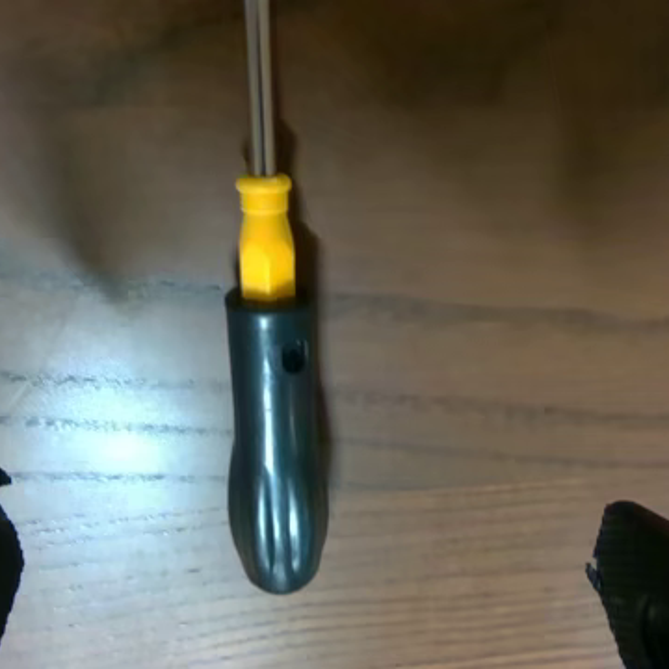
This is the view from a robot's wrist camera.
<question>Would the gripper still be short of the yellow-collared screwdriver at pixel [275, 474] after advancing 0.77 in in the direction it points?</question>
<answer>Yes</answer>
